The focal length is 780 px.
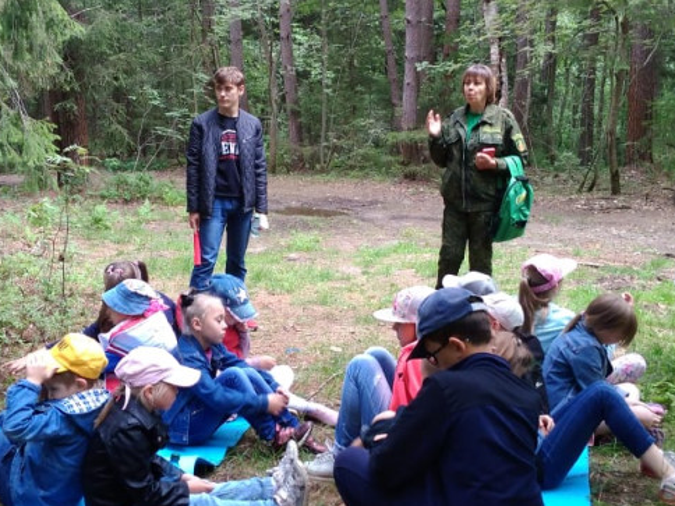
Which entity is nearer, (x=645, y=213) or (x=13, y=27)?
(x=13, y=27)

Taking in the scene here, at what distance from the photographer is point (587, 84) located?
70.0 feet

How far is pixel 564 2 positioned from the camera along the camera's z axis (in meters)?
12.9

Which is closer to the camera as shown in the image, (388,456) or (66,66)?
(388,456)

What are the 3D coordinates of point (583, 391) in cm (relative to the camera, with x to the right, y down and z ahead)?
(111, 63, 359)

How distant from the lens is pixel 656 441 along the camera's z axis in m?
3.93

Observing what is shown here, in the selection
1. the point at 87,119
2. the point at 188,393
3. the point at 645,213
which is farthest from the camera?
the point at 87,119

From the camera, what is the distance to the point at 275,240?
1056 cm

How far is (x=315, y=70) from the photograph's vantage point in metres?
22.0

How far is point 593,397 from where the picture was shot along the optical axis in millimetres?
3450

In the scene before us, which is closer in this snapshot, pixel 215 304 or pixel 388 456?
pixel 388 456

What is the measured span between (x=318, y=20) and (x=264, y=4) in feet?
15.6

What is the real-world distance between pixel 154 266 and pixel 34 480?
5.20 meters

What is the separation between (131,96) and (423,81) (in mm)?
7018

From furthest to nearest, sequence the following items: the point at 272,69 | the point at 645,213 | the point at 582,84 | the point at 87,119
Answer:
the point at 582,84 > the point at 272,69 > the point at 87,119 > the point at 645,213

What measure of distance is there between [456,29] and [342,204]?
269 inches

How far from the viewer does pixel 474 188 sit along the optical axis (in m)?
5.69

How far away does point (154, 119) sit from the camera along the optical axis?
1991 centimetres

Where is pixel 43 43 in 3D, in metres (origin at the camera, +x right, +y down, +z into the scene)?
(-3.16, -2.25, 8.32)

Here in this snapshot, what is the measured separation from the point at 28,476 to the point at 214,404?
104 cm

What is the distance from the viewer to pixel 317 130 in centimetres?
2247

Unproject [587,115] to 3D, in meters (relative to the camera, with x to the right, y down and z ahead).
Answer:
(6.60, -3.65, 20.99)

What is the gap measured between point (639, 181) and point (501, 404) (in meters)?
14.7
